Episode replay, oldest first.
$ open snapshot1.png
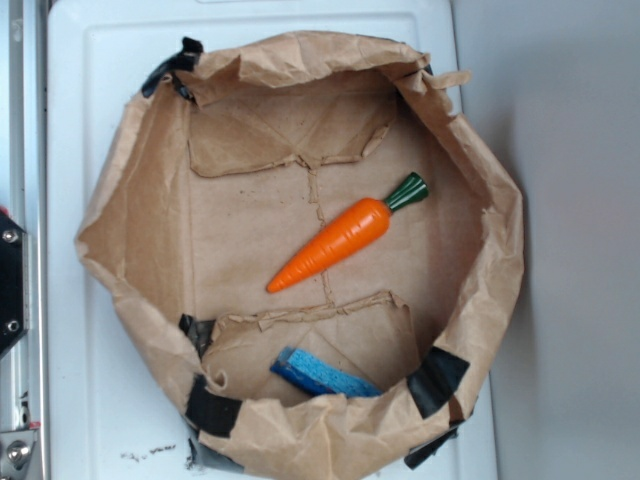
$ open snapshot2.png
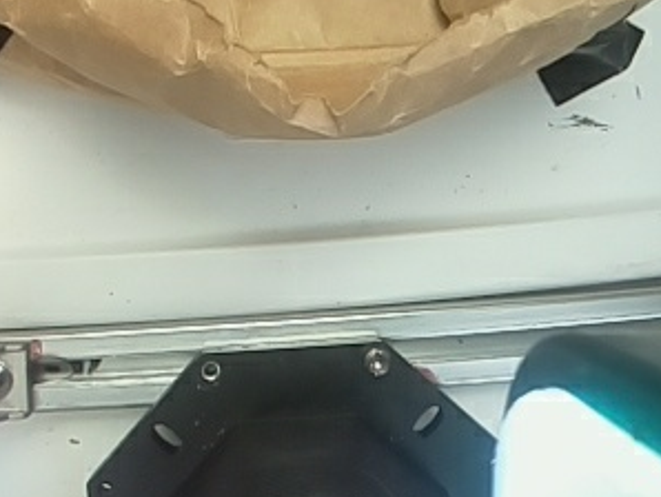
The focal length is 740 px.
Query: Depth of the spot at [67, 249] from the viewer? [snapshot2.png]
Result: 26 centimetres.
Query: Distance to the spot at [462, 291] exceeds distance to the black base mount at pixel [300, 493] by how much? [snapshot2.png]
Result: 8 centimetres.
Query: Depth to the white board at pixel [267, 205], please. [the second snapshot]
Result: 27 centimetres.
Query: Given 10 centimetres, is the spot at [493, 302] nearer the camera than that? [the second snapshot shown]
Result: No.
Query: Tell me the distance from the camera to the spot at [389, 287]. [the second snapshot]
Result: 28 centimetres.
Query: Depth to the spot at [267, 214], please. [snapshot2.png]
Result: 27 centimetres.
